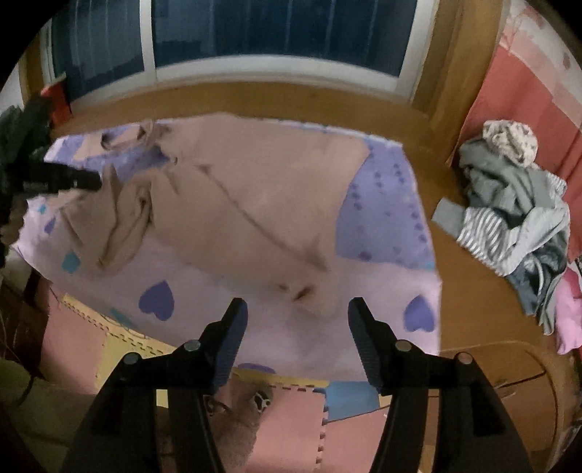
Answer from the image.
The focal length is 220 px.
Assess if the surface at (251, 98) is at a larger distance from the camera than the sheet located at (382, 207).
yep
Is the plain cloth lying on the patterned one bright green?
No, the plain cloth on top is a pinkish beige.
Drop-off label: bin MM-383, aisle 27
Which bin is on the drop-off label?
The drop-off label says bin MM-383.
Find out if the surface at (217, 199) is farther than 11 cm from the camera
yep
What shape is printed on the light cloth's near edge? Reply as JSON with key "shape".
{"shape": "heart"}
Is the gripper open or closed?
The gripper is open, with its two dark fingers spread apart.
How far off is the garment located at (232, 203) from whoever took this picture? Answer in cm. Answer in a sentence.
Along the camera's viewing axis, the garment located at (232, 203) is 24.7 cm out.
How far is the wooden platform located at (454, 291) from where the picture was taken? Answer in cm. Answer in a sentence.
Judging by eye, the wooden platform located at (454, 291) is 21.5 cm from the camera.
